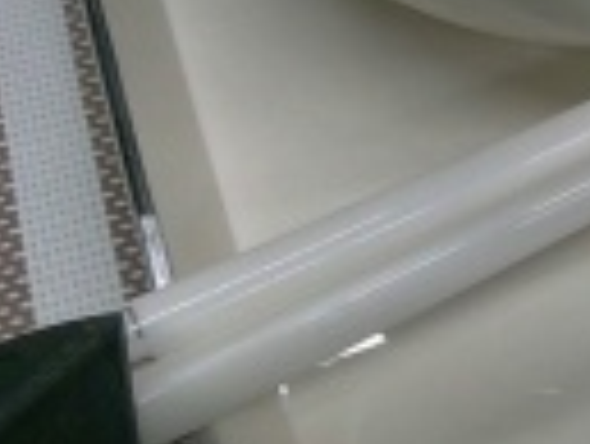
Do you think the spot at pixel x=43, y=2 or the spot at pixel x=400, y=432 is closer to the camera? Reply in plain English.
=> the spot at pixel x=400, y=432
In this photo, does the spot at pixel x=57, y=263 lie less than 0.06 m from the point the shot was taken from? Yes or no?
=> No.
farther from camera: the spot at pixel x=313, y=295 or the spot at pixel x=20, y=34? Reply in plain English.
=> Farther: the spot at pixel x=20, y=34
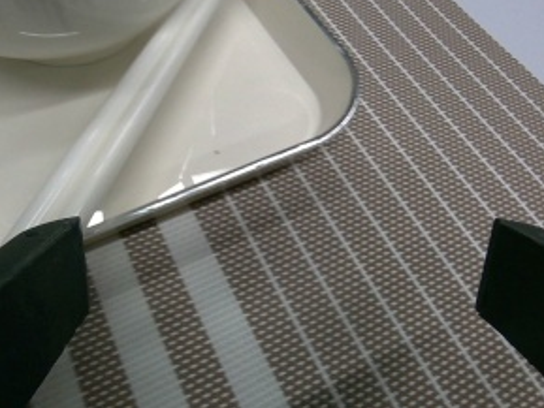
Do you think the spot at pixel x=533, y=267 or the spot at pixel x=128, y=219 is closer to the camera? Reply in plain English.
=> the spot at pixel x=533, y=267
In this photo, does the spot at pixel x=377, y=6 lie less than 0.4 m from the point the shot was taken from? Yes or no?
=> Yes.
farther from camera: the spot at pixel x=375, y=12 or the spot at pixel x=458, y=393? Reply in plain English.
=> Farther: the spot at pixel x=375, y=12
